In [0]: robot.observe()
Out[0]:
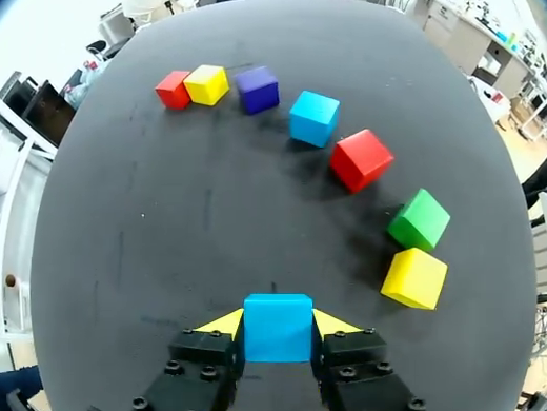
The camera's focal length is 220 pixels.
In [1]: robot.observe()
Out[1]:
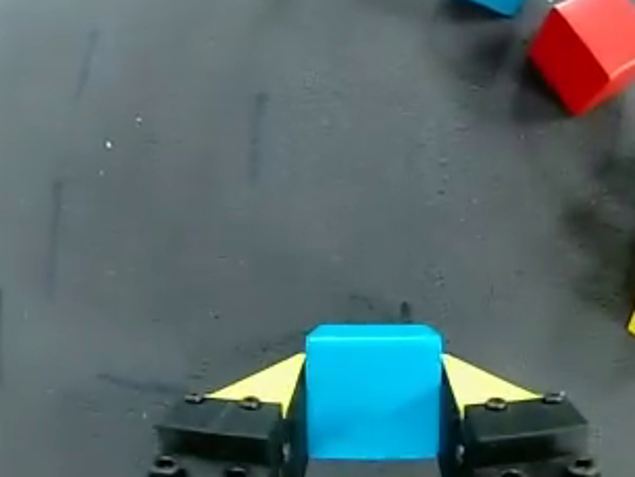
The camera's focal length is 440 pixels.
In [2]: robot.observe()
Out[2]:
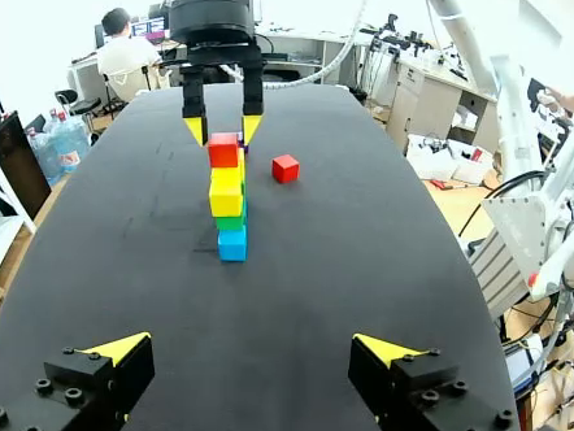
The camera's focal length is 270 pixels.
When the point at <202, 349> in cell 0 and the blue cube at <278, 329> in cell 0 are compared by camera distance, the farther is the blue cube at <278, 329> in cell 0.
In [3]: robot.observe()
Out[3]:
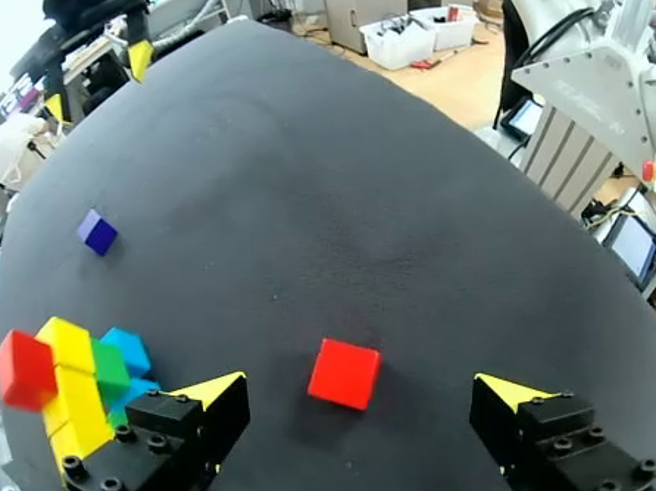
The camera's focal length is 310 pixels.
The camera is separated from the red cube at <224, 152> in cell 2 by twenty-nine centimetres.
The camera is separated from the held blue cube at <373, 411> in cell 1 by ten centimetres.
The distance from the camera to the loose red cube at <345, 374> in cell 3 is fifteen centimetres.
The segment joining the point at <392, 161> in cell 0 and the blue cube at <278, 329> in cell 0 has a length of sixteen centimetres.
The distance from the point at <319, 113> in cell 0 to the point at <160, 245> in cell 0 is sixteen centimetres.
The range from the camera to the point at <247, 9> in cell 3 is two hundred seven centimetres.
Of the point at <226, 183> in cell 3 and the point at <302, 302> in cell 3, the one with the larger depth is the point at <226, 183> in cell 3.
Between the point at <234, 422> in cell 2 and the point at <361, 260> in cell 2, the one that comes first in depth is the point at <234, 422> in cell 2.
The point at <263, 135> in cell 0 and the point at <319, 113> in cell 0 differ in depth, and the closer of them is the point at <319, 113> in cell 0.
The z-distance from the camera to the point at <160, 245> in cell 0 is sixteen centimetres.
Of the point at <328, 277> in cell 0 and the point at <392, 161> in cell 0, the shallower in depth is the point at <328, 277> in cell 0.
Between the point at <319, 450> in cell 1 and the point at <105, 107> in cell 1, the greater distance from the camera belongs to the point at <105, 107> in cell 1.
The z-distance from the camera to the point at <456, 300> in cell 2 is thirty centimetres.
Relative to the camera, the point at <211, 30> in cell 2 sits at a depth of eighteen centimetres.
